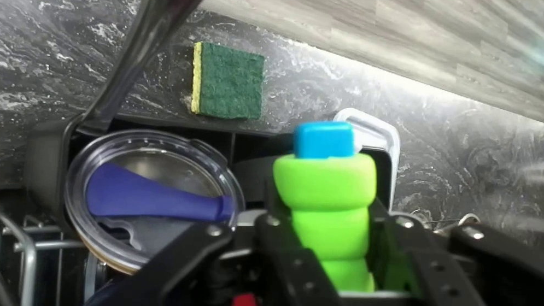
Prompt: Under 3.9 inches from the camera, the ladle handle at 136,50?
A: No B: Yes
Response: A

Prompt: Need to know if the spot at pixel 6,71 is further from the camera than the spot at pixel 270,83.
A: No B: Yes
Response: A

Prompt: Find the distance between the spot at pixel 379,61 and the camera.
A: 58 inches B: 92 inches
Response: B

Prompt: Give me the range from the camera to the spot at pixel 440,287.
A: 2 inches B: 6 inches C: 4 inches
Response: C

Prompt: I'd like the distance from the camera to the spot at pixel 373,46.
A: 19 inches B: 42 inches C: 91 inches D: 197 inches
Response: C

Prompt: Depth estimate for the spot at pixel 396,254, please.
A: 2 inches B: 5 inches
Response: B

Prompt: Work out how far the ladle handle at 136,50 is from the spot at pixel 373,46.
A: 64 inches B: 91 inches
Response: B

